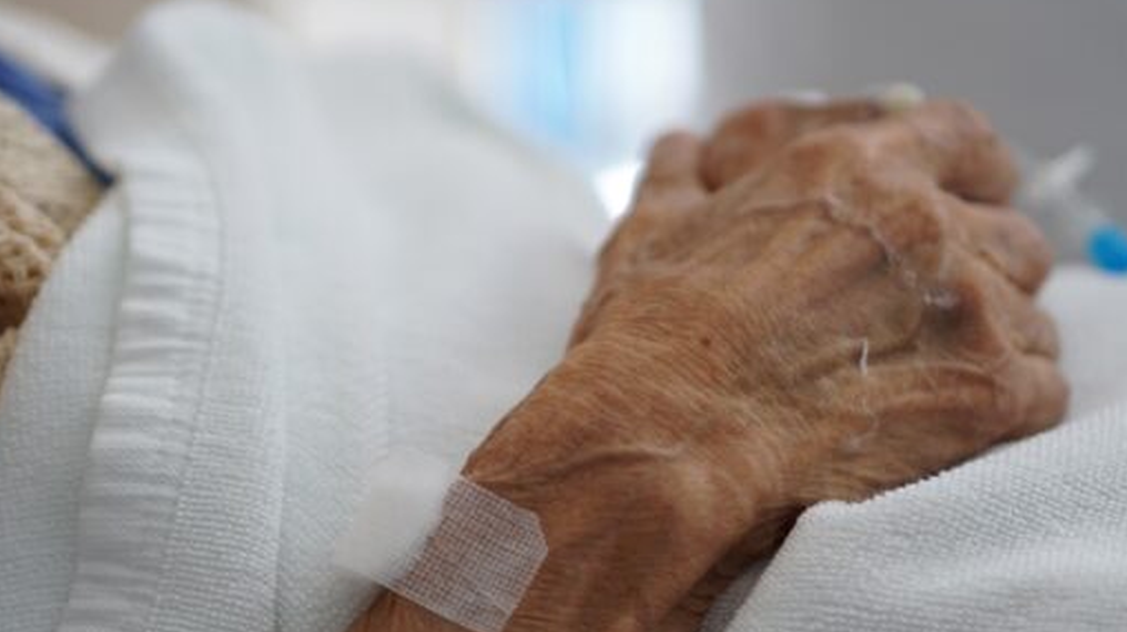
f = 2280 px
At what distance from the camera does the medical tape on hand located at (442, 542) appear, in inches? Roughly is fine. Estimated at 15 inches.
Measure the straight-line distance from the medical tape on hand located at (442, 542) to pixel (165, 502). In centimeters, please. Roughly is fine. I get 5 centimeters.
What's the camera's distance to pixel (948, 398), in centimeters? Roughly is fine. It's roughly 42 centimeters from the lens.
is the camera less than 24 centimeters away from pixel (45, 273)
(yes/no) No.
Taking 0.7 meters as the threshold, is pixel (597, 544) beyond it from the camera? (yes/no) No.
